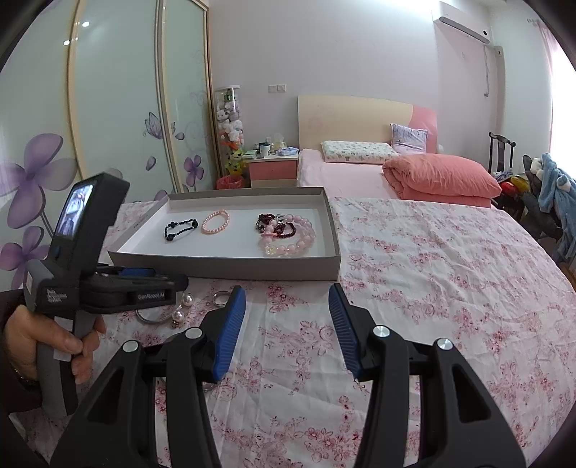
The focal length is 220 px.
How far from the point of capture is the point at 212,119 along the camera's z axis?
6.358ft

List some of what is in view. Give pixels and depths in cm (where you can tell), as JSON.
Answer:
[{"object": "black bead bracelet", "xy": [179, 228]}, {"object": "peach pearl bracelet", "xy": [215, 221]}, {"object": "nightstand", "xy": [272, 171], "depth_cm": 190.6}, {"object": "floral cloth", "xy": [449, 288], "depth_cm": 20.7}, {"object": "orange duvet", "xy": [439, 176], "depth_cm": 93.1}, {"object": "grey tray", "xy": [230, 266], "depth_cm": 23.4}]

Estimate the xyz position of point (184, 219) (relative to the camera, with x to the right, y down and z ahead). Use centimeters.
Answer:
(-19.0, -2.7, 38.1)

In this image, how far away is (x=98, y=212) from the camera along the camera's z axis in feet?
0.364

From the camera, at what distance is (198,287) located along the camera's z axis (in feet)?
0.782

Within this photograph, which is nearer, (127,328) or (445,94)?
(127,328)

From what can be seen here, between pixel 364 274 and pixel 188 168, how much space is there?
1744 mm

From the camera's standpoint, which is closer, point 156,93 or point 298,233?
point 298,233

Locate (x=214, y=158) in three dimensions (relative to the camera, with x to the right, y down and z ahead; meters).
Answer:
(-0.755, -0.775, 2.126)

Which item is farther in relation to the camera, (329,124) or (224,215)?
(329,124)

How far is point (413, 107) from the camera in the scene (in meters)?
1.699

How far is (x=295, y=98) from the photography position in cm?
185.1

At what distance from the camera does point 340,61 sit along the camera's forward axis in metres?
1.602

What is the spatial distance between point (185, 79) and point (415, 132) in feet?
7.028

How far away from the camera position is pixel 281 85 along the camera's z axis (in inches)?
70.38

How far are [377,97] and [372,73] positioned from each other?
10.11 inches

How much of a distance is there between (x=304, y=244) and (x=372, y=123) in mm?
2059

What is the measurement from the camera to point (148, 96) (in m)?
1.010
